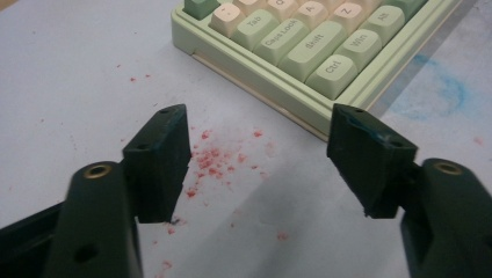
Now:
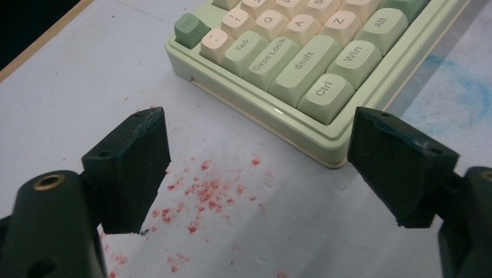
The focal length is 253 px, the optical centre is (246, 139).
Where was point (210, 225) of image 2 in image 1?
[210, 190]
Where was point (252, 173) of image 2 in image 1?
[253, 144]
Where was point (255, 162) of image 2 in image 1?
[257, 134]
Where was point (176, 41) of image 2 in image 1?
[184, 11]
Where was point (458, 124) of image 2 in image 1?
[439, 113]
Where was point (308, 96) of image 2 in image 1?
[318, 72]
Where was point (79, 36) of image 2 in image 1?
out of view
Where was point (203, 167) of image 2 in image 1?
[204, 136]
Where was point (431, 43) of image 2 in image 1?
[420, 43]
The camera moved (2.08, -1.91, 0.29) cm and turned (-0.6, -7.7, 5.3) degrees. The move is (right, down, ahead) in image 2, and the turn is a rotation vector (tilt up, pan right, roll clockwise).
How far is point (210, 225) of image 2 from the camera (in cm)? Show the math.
Same point in image 1: (210, 190)
Lens distortion: small
Corrected for the turn = (210, 190) rotated by (0.6, 7.7, -5.3) degrees = (249, 188)
Disparity in x = 249 - 210 = 39 px
Pixels from centre = 249 - 246 = 3 px
Depth = (focal length · move right - pixels from centre · move ahead) / disparity = (253 · 2.08 - 3 · 0.29) / 39 = (526.24 - 0.87) / 39 = 525.37 / 39 = 13.5 cm
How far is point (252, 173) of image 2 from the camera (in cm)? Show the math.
Same point in image 1: (253, 144)
Lens distortion: small
Corrected for the turn = (253, 144) rotated by (0.6, 7.7, -5.3) degrees = (288, 139)
Disparity in x = 288 - 252 = 36 px
Pixels from centre = 288 - 246 = 42 px
Depth = (focal length · move right - pixels from centre · move ahead) / disparity = (253 · 2.08 - 42 · 0.29) / 36 = (526.24 - 12.18) / 36 = 514.06 / 36 = 14.3 cm
